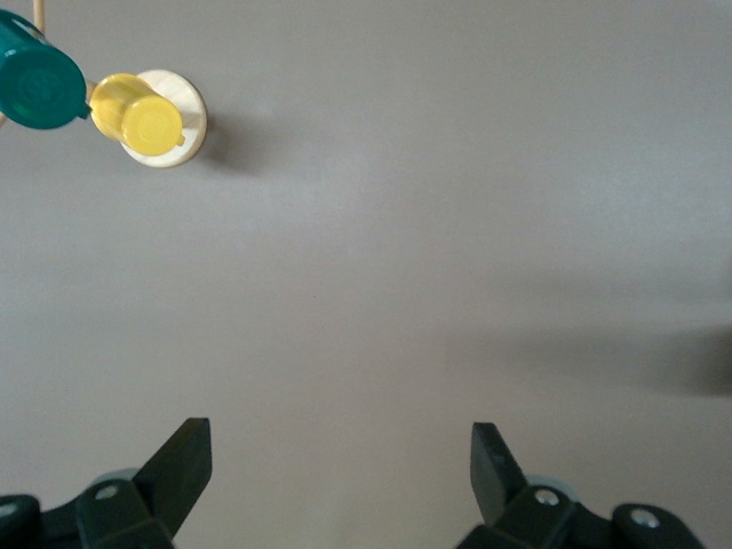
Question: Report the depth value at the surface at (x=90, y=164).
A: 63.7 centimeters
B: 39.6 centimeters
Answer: A

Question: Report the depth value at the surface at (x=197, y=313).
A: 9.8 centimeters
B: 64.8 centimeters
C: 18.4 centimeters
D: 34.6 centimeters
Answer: B

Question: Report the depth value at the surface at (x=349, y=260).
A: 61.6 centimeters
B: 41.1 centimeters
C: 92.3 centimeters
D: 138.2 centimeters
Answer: A

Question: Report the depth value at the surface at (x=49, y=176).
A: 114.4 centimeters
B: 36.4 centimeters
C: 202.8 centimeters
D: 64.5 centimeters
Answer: D

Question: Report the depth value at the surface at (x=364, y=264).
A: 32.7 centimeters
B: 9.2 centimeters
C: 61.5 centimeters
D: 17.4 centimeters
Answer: C

